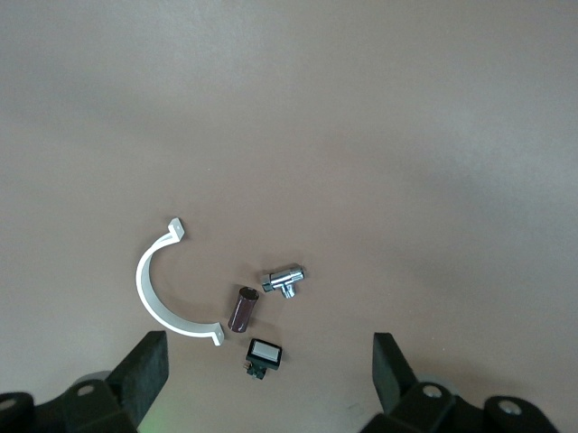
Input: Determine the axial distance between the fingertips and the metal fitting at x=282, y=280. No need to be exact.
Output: That'd be 31 cm.
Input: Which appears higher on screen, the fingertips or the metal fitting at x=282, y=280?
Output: The metal fitting at x=282, y=280 is higher in the photo.
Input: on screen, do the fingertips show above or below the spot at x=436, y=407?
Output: In the 2D image, the fingertips are above the spot at x=436, y=407.
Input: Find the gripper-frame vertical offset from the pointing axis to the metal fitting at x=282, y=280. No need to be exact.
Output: It's 5 cm down in the gripper's frame.
